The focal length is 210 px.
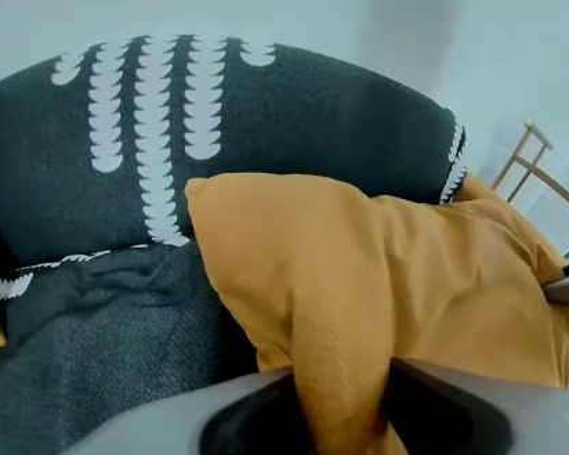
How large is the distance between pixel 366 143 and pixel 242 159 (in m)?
0.21

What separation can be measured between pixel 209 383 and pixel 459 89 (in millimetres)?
712

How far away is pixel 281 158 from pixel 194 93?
0.481ft

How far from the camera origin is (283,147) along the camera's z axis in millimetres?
310

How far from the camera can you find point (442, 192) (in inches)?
16.70

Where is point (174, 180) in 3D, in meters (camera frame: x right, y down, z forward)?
(-0.152, -0.066, 0.291)

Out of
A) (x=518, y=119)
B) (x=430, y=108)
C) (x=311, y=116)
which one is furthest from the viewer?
(x=518, y=119)

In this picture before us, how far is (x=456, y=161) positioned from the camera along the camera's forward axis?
397 millimetres

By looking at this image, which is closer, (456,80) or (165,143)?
(165,143)

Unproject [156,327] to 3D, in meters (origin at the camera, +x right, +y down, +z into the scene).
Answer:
(-0.145, 0.100, 0.207)

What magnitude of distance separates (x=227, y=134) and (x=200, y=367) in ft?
0.90

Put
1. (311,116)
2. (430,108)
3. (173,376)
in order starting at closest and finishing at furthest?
1. (173,376)
2. (311,116)
3. (430,108)

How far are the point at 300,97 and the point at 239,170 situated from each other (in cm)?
13.5

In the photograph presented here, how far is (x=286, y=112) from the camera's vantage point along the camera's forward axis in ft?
0.96

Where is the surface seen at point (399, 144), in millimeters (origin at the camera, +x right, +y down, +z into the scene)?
(210, -168, 352)

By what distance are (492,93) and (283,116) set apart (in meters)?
0.60

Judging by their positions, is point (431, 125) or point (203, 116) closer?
point (203, 116)

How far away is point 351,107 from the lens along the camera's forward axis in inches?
12.16

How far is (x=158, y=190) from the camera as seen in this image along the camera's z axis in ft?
0.95

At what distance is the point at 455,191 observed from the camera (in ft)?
1.32

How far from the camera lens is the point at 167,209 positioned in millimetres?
302

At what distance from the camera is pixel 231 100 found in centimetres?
27.0

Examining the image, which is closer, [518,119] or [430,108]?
[430,108]
